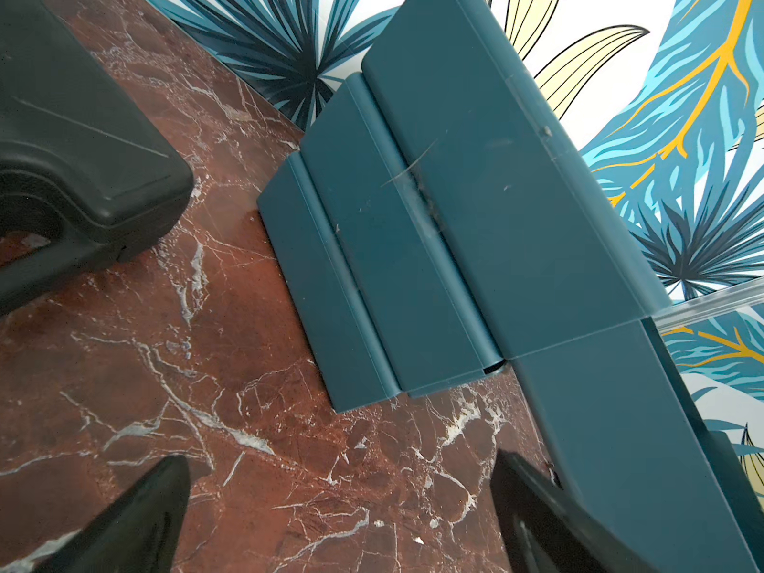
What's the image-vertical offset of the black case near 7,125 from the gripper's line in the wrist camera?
Up by 3.3 inches
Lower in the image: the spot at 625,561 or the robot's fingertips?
The spot at 625,561
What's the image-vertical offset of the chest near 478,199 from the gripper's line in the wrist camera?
Up by 1.9 inches
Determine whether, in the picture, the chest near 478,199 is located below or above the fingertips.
Above
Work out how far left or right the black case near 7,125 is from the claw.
Left by 6.0 inches
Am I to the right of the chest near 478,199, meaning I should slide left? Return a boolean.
False
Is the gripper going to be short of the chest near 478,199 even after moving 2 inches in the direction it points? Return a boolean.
True
